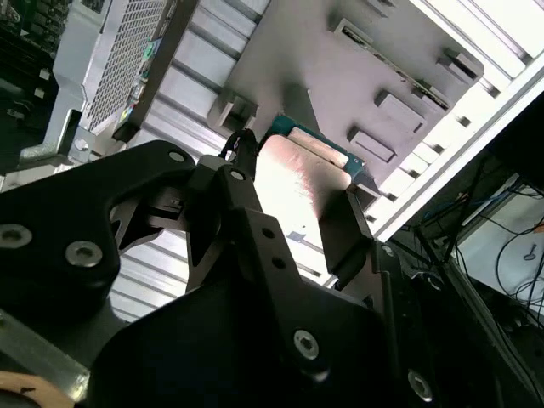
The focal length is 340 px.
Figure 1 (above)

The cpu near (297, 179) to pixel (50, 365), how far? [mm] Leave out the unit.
110

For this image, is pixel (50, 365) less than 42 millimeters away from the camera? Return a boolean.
False

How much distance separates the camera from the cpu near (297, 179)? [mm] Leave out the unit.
148

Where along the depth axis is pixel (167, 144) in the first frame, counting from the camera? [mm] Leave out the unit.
113

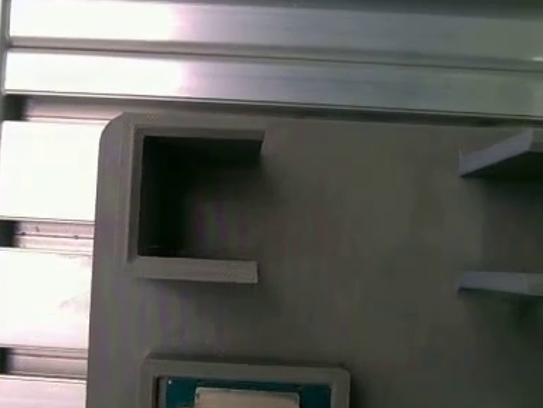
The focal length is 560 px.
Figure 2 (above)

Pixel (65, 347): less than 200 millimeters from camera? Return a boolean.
True

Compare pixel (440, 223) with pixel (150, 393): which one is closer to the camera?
pixel (150, 393)

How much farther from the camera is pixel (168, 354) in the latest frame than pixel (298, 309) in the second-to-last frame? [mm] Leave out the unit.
89

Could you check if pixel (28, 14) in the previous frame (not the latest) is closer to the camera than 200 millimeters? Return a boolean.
False

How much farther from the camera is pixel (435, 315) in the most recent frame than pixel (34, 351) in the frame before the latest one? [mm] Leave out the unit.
111

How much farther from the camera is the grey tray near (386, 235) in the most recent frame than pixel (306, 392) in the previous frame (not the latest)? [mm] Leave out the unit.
110

